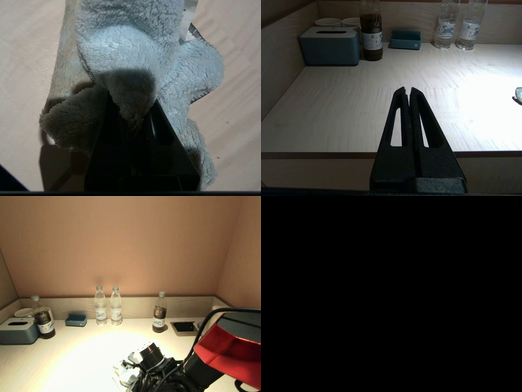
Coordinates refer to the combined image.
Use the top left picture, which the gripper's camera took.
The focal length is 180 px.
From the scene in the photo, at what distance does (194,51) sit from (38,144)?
13.4 centimetres

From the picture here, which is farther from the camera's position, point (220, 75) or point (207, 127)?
point (207, 127)

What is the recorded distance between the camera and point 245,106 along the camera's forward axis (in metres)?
0.163

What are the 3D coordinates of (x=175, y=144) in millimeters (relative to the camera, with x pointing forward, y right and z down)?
(84, 20, 21)

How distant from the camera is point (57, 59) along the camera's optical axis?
13.1 cm

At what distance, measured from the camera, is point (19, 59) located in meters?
0.128

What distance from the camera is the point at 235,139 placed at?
0.163 metres

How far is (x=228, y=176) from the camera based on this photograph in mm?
163

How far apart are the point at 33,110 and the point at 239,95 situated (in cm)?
17.2

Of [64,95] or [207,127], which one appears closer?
[64,95]

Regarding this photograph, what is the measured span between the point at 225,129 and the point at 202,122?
2.2cm

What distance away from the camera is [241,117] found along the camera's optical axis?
0.536 feet

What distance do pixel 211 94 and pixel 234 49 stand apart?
4.4 centimetres

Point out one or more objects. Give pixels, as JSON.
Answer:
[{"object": "fluffy grey-blue cloth", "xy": [133, 44]}]

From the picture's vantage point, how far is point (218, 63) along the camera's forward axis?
0.426ft

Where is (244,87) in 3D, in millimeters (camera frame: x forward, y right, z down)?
(163, 99, -9)

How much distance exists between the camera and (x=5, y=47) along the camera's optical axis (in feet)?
0.414
